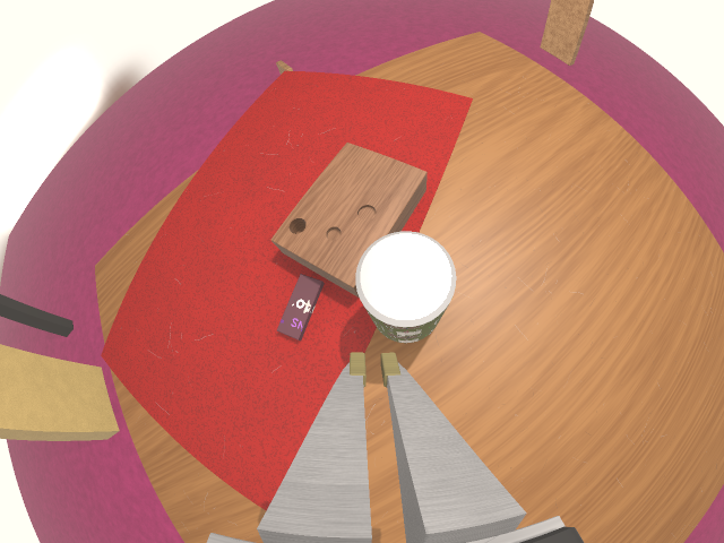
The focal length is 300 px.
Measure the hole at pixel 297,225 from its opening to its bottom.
0.9 in.
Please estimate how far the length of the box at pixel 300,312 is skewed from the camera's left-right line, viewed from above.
69°.
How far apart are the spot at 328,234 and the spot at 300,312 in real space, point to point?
3.6 in.
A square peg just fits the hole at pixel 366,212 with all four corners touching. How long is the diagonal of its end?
0.8 in.
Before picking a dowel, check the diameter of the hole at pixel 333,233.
0.6 in.
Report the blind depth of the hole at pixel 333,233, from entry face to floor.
0.2 in.
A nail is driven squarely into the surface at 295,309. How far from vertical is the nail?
0°.
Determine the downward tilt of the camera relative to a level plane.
68°.
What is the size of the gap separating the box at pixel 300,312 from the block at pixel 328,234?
0.2 in.
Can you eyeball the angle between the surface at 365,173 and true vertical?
90°.
